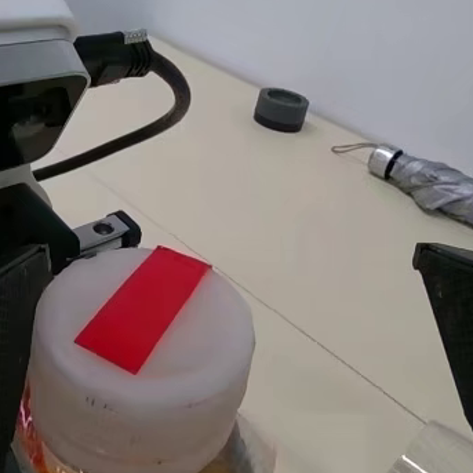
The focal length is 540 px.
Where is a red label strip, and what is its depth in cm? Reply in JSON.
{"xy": [124, 333], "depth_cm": 9.8}
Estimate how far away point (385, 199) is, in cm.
55.9
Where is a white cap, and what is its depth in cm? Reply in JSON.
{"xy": [139, 430], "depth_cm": 9.0}
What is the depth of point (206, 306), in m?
0.106
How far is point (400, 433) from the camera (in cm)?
30.5
